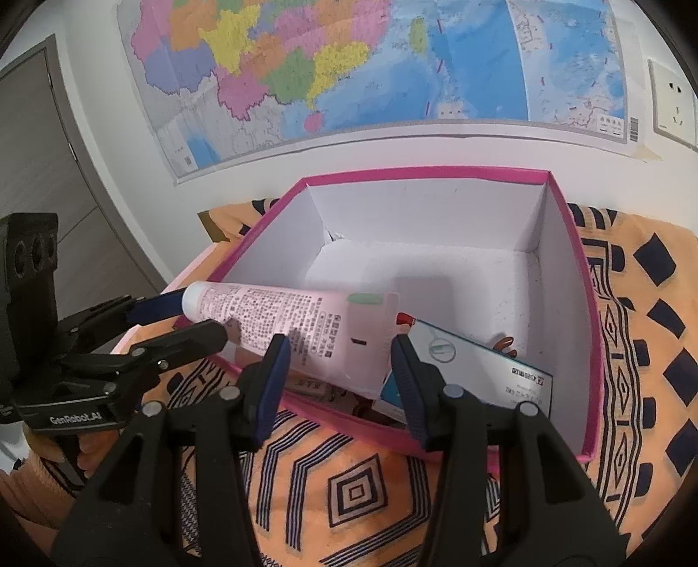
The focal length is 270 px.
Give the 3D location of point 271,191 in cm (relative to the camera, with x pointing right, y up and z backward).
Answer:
(-12.4, 15.2, -46.9)

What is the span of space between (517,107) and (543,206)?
0.355 ft

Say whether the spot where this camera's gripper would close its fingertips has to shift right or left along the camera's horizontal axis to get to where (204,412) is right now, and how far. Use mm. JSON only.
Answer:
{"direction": "left", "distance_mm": 41}

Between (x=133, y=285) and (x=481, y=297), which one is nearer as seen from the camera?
(x=481, y=297)

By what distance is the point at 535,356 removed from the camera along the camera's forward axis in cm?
17.8

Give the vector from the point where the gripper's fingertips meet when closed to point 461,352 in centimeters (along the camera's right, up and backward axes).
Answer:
(7.9, -1.5, -2.8)

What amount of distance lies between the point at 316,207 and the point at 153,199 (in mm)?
795

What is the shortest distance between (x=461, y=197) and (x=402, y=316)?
0.138 meters

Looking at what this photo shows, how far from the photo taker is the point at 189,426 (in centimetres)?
6.3

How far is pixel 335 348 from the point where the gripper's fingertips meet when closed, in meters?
0.004

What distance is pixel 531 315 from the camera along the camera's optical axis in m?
0.205

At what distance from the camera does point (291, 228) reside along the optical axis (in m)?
0.323

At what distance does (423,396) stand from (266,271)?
24.7 centimetres

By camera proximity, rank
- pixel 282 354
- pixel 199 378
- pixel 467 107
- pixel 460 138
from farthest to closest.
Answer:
pixel 199 378, pixel 460 138, pixel 467 107, pixel 282 354

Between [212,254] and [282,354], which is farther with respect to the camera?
[212,254]

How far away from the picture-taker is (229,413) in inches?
2.68

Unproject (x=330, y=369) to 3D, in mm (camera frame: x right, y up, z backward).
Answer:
(-4, -47, -127)

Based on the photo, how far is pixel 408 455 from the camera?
0.534 ft

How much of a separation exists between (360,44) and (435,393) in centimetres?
33.4

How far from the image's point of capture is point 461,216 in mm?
268

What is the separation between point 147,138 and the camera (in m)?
0.551

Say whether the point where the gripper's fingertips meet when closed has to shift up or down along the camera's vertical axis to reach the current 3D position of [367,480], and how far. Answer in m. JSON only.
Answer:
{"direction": "down", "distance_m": 0.120}

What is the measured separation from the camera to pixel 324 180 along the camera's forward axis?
318 millimetres

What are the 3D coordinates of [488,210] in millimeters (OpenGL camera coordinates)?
(158, 67, -247)

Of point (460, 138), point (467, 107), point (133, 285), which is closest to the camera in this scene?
point (467, 107)

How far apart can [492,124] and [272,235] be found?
0.279m

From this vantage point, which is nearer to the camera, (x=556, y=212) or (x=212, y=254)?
(x=556, y=212)
